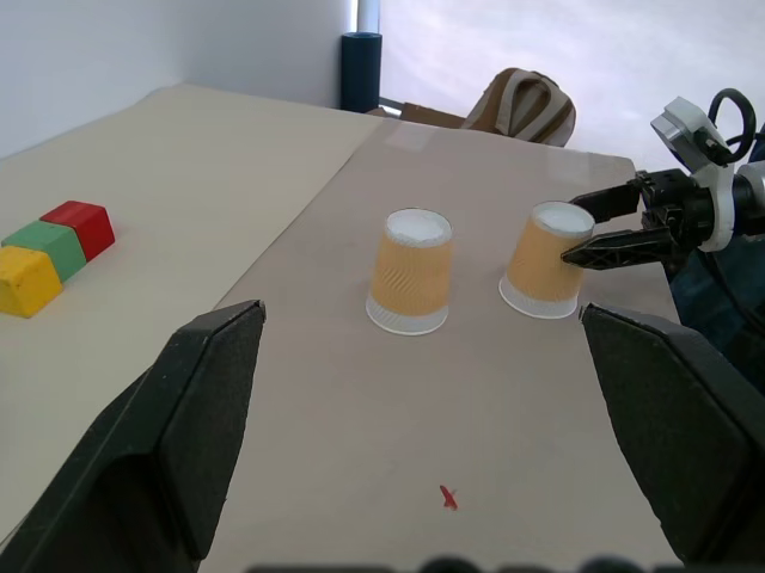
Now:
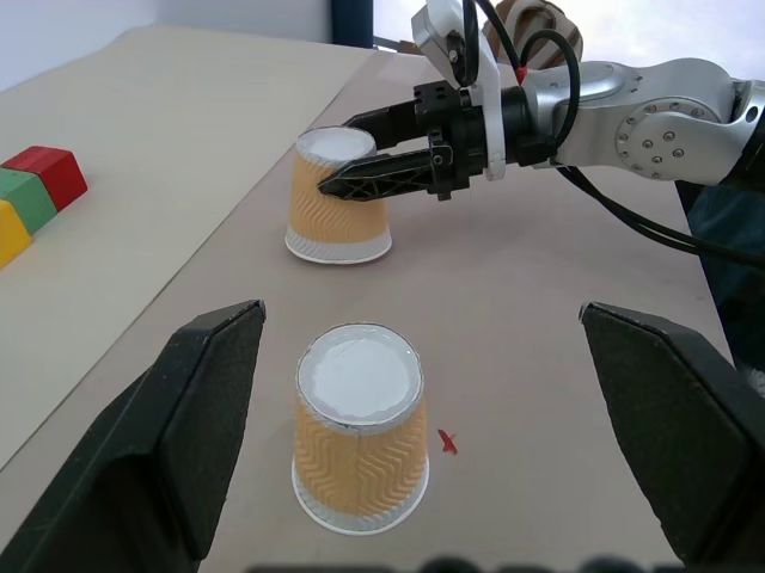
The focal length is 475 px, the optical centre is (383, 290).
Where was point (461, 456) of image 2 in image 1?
[460, 511]
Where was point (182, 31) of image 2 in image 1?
[205, 92]
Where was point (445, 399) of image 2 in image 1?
[446, 455]
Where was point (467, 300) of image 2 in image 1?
[468, 360]
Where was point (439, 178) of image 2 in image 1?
moved
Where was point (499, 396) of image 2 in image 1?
[496, 454]
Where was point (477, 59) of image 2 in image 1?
moved
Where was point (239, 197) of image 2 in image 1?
[256, 254]
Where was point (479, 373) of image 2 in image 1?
[478, 430]
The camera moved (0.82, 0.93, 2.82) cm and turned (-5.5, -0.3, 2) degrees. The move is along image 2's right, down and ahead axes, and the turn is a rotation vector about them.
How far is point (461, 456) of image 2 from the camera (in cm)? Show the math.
Same point in image 1: (460, 511)
Lens distortion: small
Without the rotation = (460, 511) rotated by (5.5, 0.3, -2) degrees = (466, 455)
Parallax in x = 466 − 461 = 5 px, too small to triangulate
Estimated depth ≈ 25.6 cm
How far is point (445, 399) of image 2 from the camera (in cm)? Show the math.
Same point in image 1: (446, 455)
Lens distortion: small
Without the rotation = (446, 455) rotated by (5.5, 0.3, -2) degrees = (452, 403)
Parallax in x = 452 − 445 = 7 px, too small to triangulate
Estimated depth ≈ 28.2 cm
